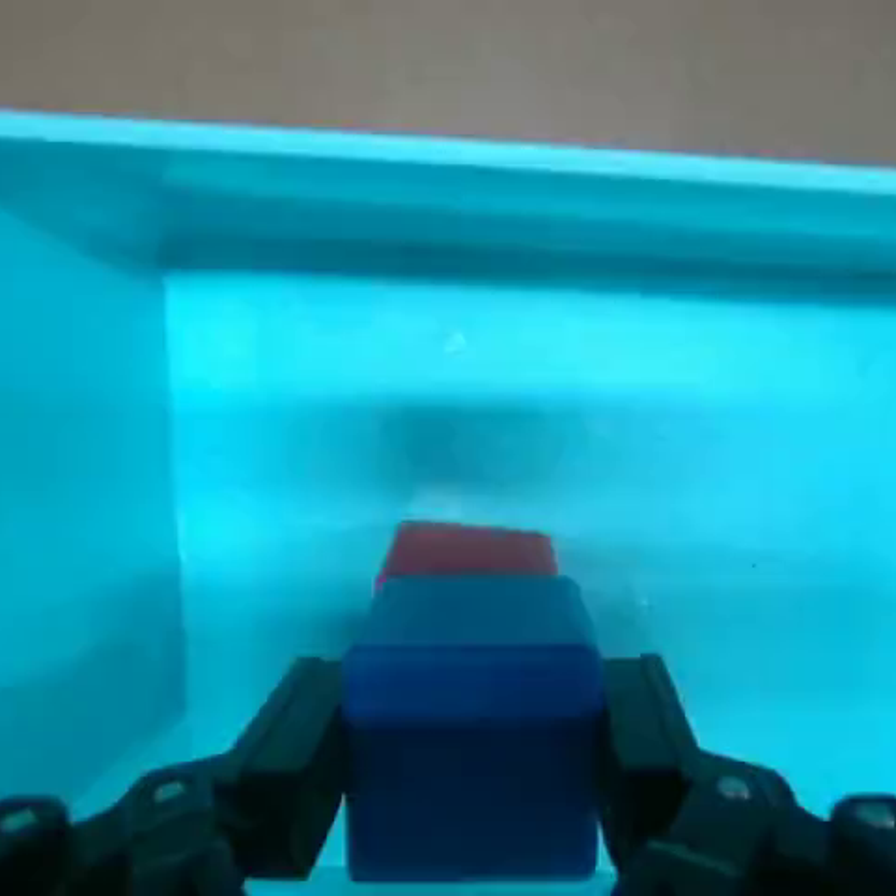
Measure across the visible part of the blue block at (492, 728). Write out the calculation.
Real size ~ 4.1 cm
Opposite edges: (351, 728), (592, 728)
Size in the image = 592 - 351 = 241 px
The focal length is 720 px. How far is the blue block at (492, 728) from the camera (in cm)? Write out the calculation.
Depth = focal length * real size / size in the image = 720 * 4.1 / 241 = 12.2 cm
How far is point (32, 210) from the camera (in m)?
0.157
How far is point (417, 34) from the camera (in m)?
0.203
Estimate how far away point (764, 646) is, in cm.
24.7
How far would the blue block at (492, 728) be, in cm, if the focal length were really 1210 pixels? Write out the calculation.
Depth = focal length * real size / size in the image = 1210 * 4.1 / 241 = 20.6 cm
